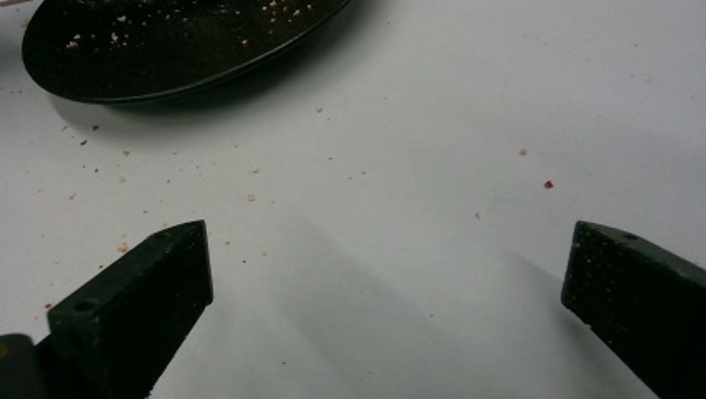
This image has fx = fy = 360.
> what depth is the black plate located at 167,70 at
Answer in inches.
6.6 in
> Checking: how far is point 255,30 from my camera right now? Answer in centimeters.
18.0 cm
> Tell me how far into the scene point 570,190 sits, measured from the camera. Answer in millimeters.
118 mm
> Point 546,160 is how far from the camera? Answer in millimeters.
126 mm
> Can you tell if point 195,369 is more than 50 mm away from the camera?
Yes
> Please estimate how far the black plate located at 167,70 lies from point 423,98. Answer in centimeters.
11.9 cm
